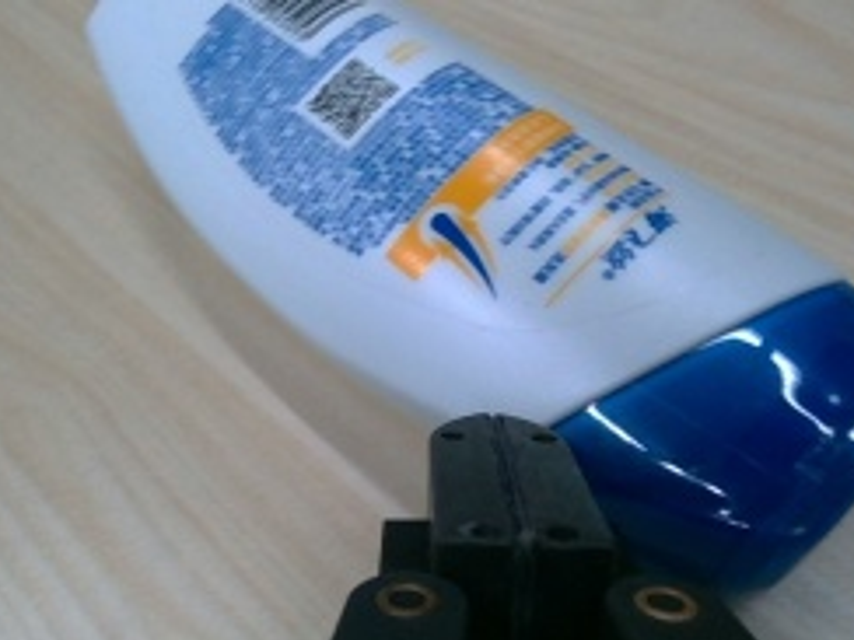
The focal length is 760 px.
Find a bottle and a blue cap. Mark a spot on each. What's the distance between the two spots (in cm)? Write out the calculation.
Bottle: pixel (523, 271), depth ≈ 11.5 cm
Blue cap: pixel (740, 445), depth ≈ 10.2 cm
Gap across the image ≈ 3.8 cm
Depth gap = 11.5 - 10.2 = 1.3 cm
Distance = √(gap across the image² + depth gap²) = √(3.8² + 1.3²) = 4.0 cm
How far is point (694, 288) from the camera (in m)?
0.11
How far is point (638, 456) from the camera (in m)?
0.09
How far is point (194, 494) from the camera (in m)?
0.14
